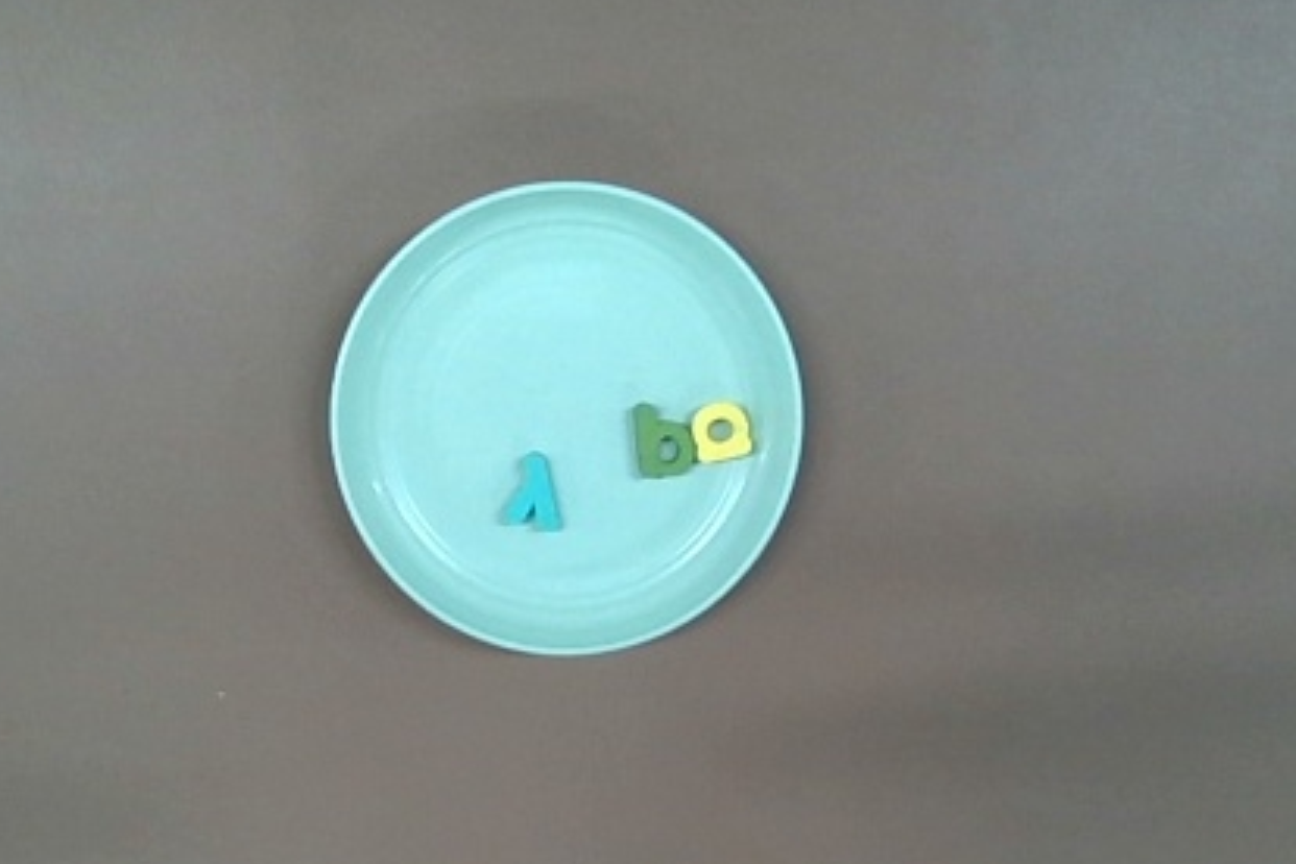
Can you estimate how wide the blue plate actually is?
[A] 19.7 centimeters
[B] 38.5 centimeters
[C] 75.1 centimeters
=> [A]
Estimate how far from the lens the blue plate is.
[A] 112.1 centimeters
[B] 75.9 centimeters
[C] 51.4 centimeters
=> [C]
